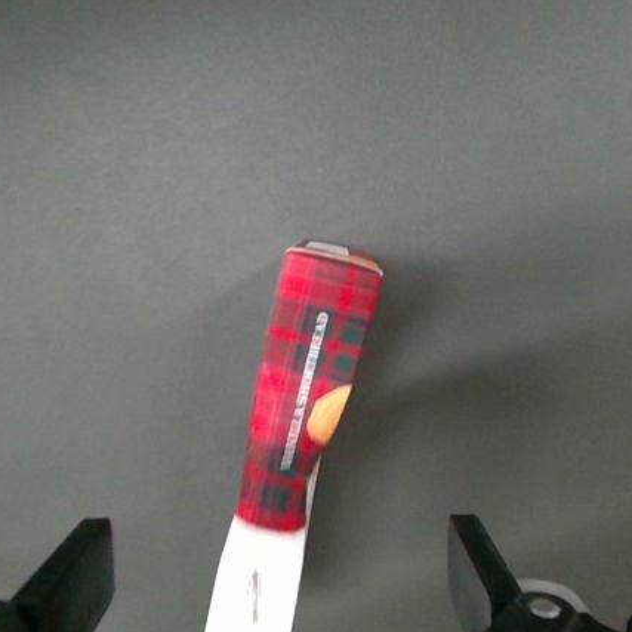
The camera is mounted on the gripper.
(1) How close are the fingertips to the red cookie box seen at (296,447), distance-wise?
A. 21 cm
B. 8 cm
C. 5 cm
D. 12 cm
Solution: B
